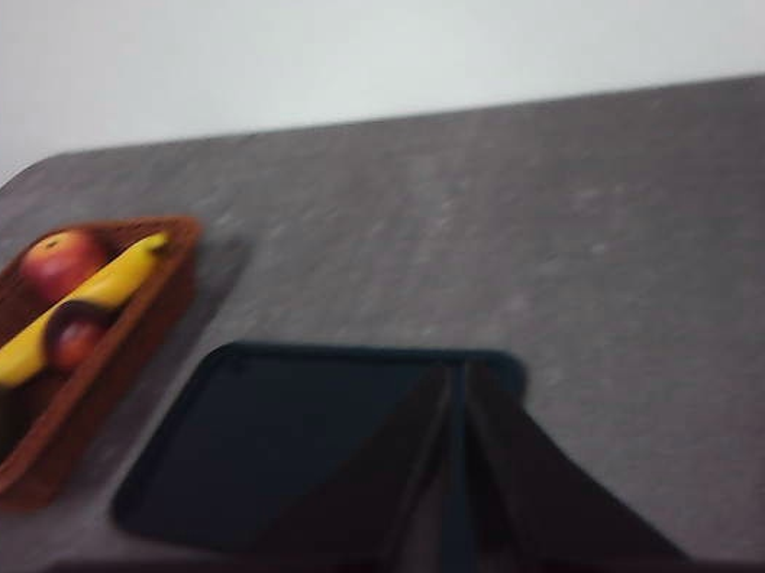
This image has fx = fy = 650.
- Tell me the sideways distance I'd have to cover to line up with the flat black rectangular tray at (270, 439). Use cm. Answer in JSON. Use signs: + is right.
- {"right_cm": -12.9}
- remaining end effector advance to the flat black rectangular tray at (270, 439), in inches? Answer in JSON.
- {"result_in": 10.7}
